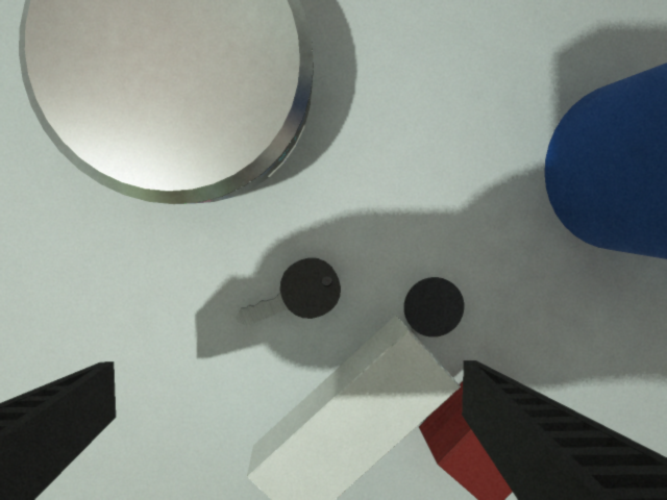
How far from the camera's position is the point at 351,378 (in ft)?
0.525

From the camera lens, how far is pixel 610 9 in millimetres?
170

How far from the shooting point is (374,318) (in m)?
0.178

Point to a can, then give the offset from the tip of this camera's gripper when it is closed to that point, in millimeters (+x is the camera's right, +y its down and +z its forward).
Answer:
(170, 91), offset (-34, -88, -5)

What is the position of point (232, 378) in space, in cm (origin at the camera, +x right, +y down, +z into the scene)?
(-3.9, 5.1, 17.7)

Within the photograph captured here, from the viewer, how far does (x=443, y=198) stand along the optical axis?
174 millimetres

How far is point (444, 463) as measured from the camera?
15.6 cm

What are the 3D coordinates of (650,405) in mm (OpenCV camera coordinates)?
(134, 66, 190)

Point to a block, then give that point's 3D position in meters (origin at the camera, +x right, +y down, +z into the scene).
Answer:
[351, 418], at (0.006, 0.059, 0.159)

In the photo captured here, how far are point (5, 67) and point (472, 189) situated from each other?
0.175 m

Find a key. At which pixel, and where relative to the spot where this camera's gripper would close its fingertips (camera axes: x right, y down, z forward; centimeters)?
(298, 293), offset (0.0, -2.5, 3.6)

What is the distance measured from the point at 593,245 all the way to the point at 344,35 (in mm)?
126

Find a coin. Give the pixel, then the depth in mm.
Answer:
(434, 306), 177 mm

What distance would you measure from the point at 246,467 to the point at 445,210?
12.9cm

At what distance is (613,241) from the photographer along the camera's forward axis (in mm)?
157

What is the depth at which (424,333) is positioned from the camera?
0.583 feet

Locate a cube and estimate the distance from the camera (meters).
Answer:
[462, 451], 0.156 meters

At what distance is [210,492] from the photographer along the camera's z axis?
0.596 feet

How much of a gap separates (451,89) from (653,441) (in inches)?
6.73
